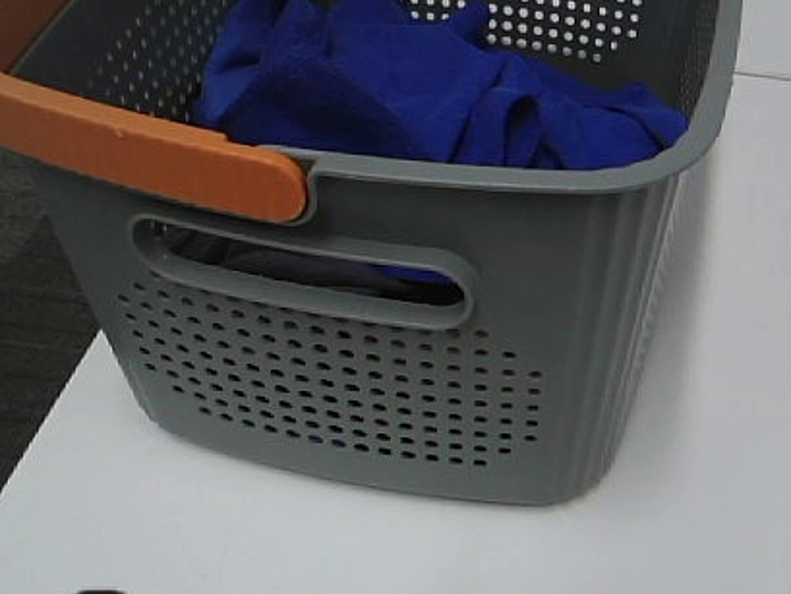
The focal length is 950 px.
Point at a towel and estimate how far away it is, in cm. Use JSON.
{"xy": [424, 89], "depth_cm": 47.9}
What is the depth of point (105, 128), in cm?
28.8
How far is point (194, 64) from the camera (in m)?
0.487
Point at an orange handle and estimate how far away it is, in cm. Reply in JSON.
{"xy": [118, 148], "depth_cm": 29.2}
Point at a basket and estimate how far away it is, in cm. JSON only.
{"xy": [385, 387], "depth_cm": 37.0}
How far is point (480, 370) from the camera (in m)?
0.358
